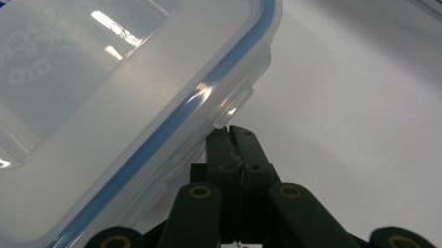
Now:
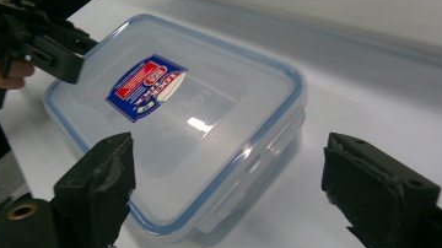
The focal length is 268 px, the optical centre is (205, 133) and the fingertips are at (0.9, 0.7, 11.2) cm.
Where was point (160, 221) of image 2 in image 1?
[16, 247]
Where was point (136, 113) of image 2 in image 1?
out of view
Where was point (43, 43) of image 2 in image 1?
out of view
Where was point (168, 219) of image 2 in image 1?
[33, 241]
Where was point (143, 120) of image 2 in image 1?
out of view
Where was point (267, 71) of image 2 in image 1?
out of view
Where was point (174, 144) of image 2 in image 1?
[42, 92]
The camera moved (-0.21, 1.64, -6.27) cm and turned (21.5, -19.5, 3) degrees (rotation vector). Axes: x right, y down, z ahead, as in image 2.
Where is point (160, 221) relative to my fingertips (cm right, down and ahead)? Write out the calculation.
Match in image 1: (16, 247)
Lens distortion: small
Corrected for the turn = (16, 247) rotated by (-21.5, 19.5, -3) degrees = (110, 368)
Disparity in y = 368 − 221 = 147 px
Pixels from centre = 368 − 133 = 235 px
Depth = (focal length × move down − pixels from centre × move ahead) ÷ disparity = (268 × 1.64 − 235 × (-6.27)) ÷ 147 = (439.52 − (-1473.45)) ÷ 147 = 1912.97 ÷ 147 = 13.0 cm
Right of the camera = (x − centre x) × depth ÷ focal length = (160 − 205) × 13.0 ÷ 268 = -2.2 cm
Down from the camera = (y − centre y) × depth ÷ focal length = (221 − 133) × 13.0 ÷ 268 = 4.3 cm
Offset = (right, down, depth) − fingertips = (-2.2, 4.3, 13.0) − (0.9, 0.7, 11.2) = (-3.1, 3.6, 1.8) cm
Would the fingertips close on that exact spot? no
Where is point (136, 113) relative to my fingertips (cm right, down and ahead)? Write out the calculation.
Match in image 1: out of view, so can't triangulate
Estimated depth ≈ 17.3 cm
Right of the camera = (x − centre x) × depth ÷ focal length = (136 − 205) × 17.3 ÷ 268 = -4.5 cm
Down from the camera = (y − centre y) × depth ÷ focal length = (113 − 133) × 17.3 ÷ 268 = -1.3 cm
Offset = (right, down, depth) − fingertips = (-4.5, -1.3, 17.3) − (0.9, 0.7, 11.2) = (-5.4, -2.0, 6.1) cm
Would the fingertips close on that exact spot? no
